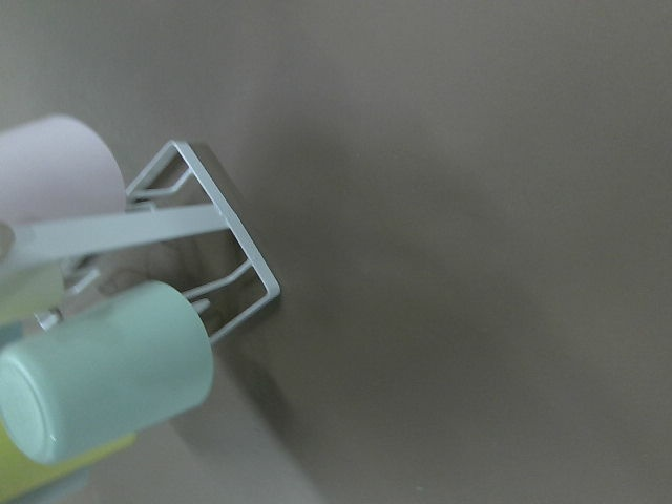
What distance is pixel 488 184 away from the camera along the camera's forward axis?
277 millimetres

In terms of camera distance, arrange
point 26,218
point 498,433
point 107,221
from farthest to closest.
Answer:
1. point 498,433
2. point 107,221
3. point 26,218

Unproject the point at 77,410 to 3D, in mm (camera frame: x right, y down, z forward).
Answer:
(-114, 68, 213)

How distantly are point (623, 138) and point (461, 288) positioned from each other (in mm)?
115

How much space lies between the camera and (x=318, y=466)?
0.352 meters

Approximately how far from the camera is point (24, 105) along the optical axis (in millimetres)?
426

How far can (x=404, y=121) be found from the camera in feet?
0.956

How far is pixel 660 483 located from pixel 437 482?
0.125m

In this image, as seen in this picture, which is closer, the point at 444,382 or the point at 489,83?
the point at 489,83

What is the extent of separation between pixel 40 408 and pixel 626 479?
299 mm

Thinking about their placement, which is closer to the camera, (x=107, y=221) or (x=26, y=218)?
(x=26, y=218)

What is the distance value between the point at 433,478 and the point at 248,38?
315mm

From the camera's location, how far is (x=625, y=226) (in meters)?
0.252

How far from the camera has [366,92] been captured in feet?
0.979

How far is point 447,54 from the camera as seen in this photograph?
0.906 ft

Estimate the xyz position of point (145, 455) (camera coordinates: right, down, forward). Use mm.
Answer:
(-167, 175, 427)

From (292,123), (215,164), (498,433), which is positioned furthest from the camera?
(215,164)

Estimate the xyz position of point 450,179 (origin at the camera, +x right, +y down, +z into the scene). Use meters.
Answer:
(0.067, -0.044, 0.285)

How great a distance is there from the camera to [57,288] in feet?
1.043

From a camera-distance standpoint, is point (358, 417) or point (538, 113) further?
point (358, 417)

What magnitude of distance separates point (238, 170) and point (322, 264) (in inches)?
3.55

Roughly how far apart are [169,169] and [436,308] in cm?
22.2

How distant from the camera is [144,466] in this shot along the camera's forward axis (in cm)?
43.0
